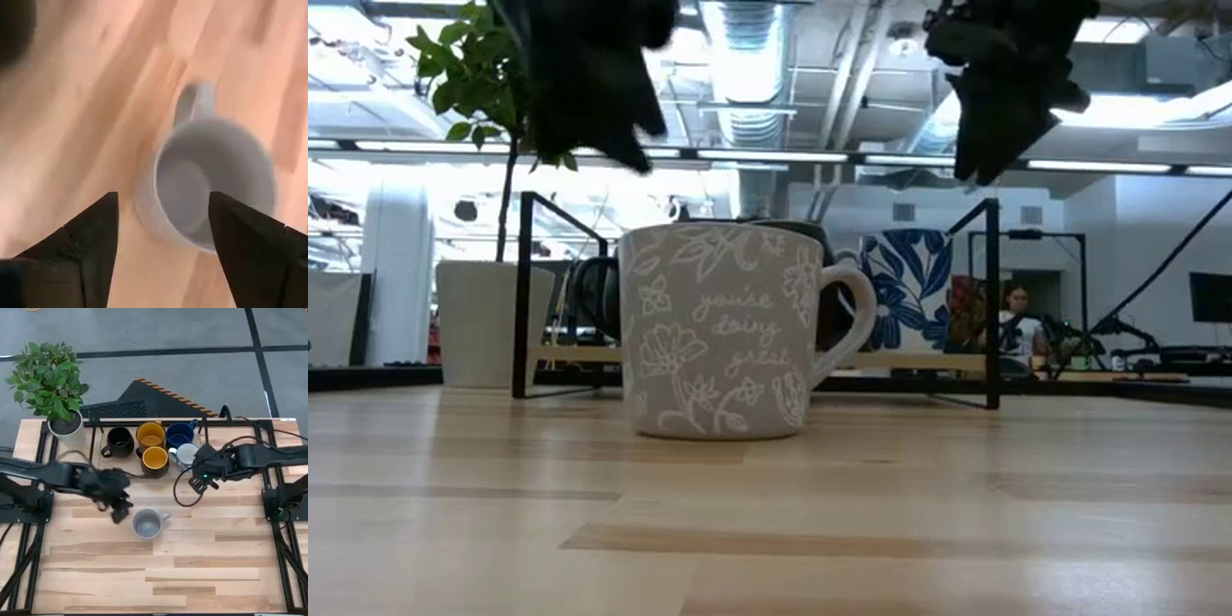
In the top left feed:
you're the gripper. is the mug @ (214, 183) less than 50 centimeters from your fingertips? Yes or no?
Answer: Yes
